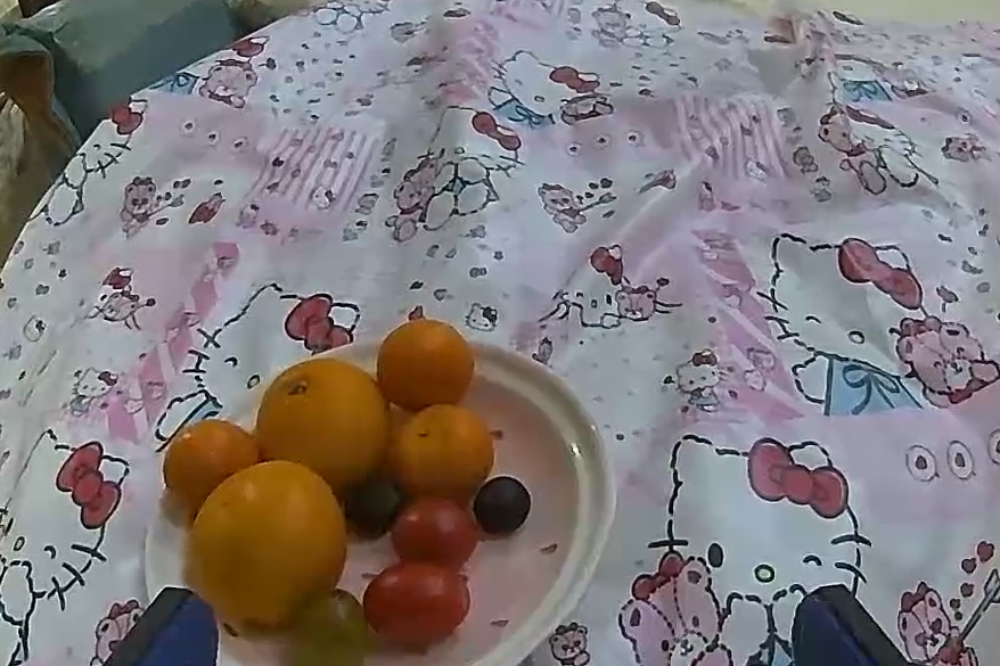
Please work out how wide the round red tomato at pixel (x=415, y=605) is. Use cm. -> 3.8 centimeters
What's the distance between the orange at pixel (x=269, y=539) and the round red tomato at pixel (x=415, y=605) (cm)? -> 5.8 centimeters
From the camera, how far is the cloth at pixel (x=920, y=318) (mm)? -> 321 millimeters
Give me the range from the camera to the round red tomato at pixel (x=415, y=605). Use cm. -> 24.0 centimeters
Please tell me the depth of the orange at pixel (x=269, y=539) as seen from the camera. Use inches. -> 9.5 inches
